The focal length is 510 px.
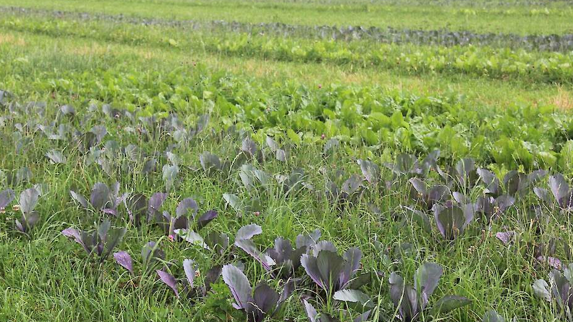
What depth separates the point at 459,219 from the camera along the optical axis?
8.59 feet

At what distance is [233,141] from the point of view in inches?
172

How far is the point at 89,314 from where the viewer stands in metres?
2.21

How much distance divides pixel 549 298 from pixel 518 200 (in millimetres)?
1187

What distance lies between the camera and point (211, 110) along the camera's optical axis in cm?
549

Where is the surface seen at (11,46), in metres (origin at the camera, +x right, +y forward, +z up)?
(-5.72, 10.72, 2.39)

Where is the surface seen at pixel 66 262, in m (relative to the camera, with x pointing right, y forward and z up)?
(-1.08, 2.53, -0.50)

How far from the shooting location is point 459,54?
1036 centimetres

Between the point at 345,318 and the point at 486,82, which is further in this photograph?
the point at 486,82

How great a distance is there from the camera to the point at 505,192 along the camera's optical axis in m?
3.16

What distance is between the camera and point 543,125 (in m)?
5.02

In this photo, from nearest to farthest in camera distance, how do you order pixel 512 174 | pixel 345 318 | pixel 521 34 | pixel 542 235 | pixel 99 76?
1. pixel 345 318
2. pixel 542 235
3. pixel 512 174
4. pixel 99 76
5. pixel 521 34

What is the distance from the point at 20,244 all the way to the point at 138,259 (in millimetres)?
643

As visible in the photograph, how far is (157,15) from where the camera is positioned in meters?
20.3

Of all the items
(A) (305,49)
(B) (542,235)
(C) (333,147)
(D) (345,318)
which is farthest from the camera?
(A) (305,49)

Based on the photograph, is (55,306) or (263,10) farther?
(263,10)

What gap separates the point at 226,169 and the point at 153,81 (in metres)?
3.97

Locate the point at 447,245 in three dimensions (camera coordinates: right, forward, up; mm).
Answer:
(813, 2601, -428)

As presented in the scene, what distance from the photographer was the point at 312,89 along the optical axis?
6.69 metres

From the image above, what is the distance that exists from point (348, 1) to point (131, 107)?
22850 mm

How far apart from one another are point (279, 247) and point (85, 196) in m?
1.55

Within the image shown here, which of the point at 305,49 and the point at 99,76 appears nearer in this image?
the point at 99,76

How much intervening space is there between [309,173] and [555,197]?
5.08 ft
